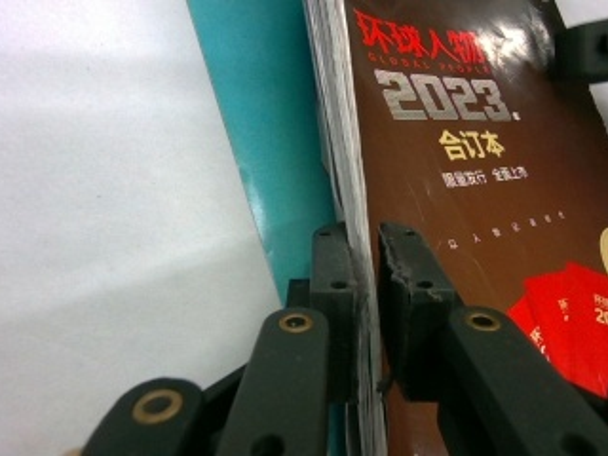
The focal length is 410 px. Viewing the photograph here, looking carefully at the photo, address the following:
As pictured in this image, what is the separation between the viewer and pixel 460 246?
0.132m

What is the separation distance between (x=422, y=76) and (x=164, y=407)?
0.154 metres

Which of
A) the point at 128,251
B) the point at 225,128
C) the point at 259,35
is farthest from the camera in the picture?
the point at 259,35

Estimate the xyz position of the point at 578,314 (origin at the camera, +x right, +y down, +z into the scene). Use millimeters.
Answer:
(109, 34, 155)

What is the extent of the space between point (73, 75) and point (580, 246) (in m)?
0.196

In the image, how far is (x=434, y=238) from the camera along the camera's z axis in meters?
0.125

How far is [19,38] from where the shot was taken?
104 millimetres

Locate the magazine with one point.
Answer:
[498, 190]

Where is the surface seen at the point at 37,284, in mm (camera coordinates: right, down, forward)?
(-53, 11, 85)

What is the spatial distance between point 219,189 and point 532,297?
4.61 inches

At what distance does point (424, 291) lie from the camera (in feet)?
0.230

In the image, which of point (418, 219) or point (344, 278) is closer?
point (344, 278)

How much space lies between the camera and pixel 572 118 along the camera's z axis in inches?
8.25

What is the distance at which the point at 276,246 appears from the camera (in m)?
0.106

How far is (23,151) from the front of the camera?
0.307 feet

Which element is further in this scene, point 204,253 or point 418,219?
point 418,219

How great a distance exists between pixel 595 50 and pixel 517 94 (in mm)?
39

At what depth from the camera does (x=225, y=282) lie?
102 millimetres
